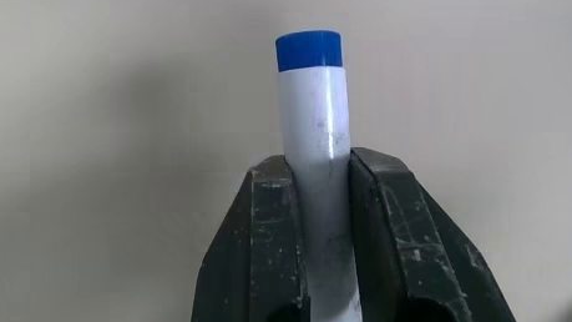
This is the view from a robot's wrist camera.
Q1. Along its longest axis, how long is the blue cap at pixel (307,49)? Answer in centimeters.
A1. 1.3 cm

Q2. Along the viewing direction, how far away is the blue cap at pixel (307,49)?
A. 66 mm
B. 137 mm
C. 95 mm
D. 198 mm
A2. C. 95 mm

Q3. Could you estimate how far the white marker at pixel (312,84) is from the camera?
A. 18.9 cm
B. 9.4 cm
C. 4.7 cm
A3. B. 9.4 cm

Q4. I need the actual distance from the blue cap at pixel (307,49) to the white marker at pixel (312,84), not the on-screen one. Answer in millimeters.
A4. 7 mm

